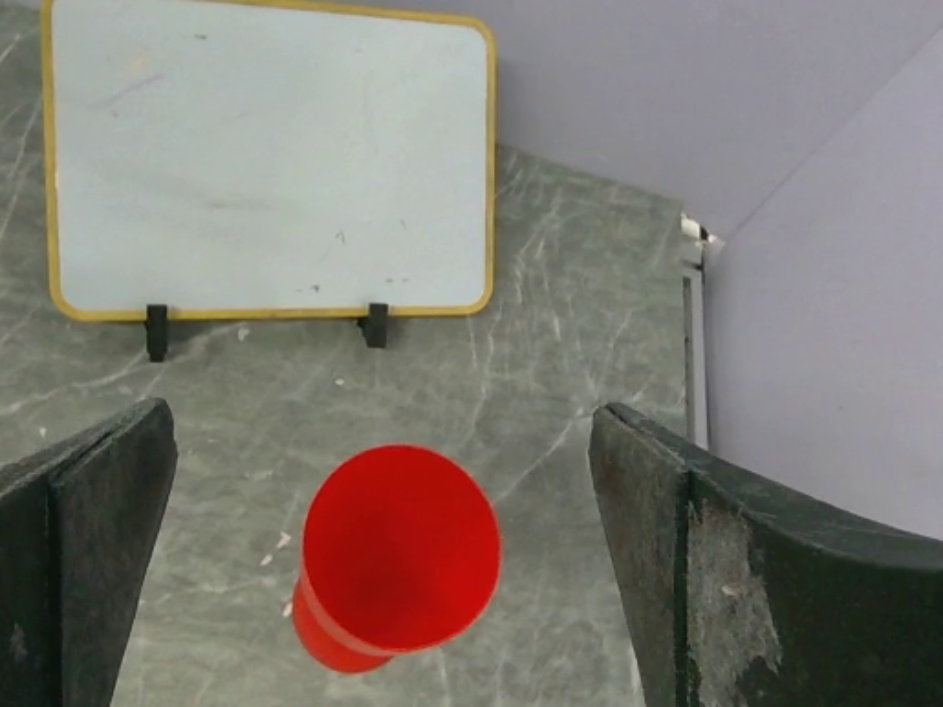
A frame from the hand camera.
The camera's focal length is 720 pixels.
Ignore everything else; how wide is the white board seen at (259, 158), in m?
0.209
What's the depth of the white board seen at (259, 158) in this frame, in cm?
48.0
